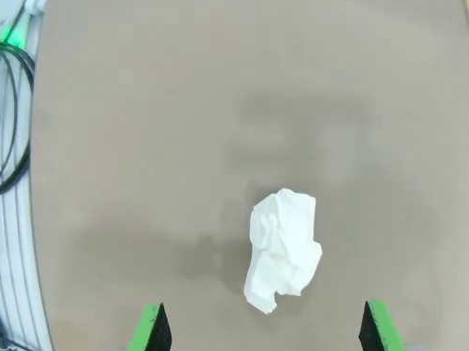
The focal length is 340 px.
Input: Does the paper near (285, 254) surpass 6 centimetres in width? (yes/no)
Output: No.
Input: How long is the paper near (285, 254) at its longest point? Reply in plain English.
Output: Around 6.1 centimetres, longest side.
Input: Depth reading at the paper near (285, 254)? Reply in plain English.
Output: Depth: 19.5 centimetres.
